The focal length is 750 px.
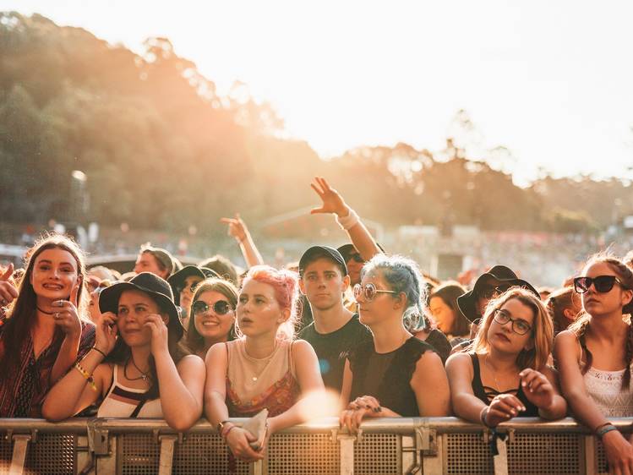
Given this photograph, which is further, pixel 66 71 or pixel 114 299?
pixel 66 71

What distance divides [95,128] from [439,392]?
57.6m

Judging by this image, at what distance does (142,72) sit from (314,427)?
243 feet

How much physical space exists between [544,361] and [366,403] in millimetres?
1051

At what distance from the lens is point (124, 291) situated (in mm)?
3913

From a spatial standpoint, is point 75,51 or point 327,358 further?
point 75,51

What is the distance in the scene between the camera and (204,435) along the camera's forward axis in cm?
318

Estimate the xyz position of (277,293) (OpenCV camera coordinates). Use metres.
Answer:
(-0.20, 0.29, 3.93)

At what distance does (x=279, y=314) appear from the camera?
3.91 m

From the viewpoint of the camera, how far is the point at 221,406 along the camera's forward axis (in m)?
3.35

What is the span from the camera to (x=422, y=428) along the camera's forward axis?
9.98 feet

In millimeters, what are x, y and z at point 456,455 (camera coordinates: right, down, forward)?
(582, 903, 3105)

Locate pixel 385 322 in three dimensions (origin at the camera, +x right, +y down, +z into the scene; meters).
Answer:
(0.36, 0.44, 3.86)

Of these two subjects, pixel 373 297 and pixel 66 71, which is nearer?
pixel 373 297

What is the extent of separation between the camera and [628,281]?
3.90 m

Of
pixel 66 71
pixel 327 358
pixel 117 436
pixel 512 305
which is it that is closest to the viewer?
pixel 117 436

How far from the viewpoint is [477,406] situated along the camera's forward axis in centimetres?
321

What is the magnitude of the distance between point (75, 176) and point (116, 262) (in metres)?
22.0

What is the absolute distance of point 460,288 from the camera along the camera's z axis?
6.38m

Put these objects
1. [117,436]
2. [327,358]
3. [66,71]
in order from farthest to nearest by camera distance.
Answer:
[66,71] → [327,358] → [117,436]

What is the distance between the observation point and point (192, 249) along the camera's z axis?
53.8 meters

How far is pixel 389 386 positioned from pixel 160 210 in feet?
199

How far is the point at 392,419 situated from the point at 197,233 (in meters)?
60.1
